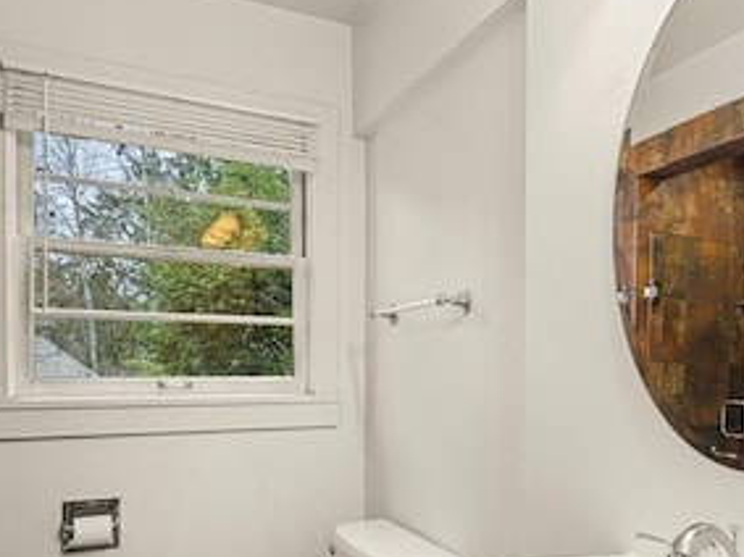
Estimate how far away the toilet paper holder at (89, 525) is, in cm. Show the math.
Edges: (59, 526), (121, 526)
Physical span ≈ 18.2 cm
Apparent span = 121 − 59 = 62 px
Focal length ≈ 670 px
Depth = focal length × physical span / apparent span = 670 × 18.2 / 62 = 196.7 cm
